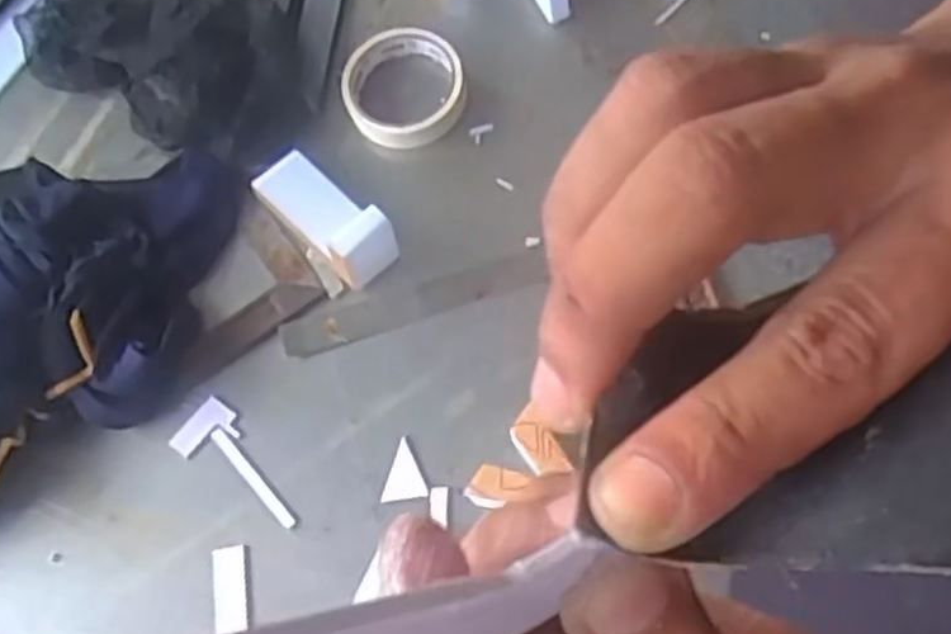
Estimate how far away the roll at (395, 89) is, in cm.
74.9
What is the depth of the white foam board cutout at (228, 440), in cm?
67.3
